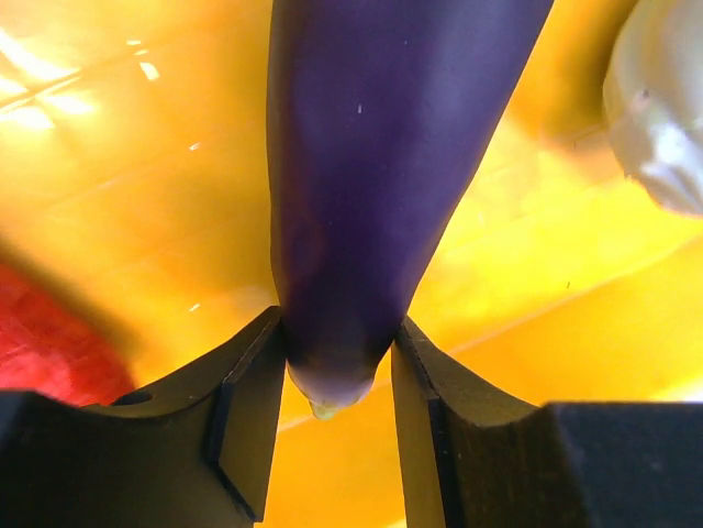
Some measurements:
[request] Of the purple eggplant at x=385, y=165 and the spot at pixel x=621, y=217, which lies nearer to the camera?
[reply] The purple eggplant at x=385, y=165.
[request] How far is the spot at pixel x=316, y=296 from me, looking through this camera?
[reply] Approximately 4.4 inches.
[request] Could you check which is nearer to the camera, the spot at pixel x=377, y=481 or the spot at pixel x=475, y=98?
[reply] The spot at pixel x=475, y=98.
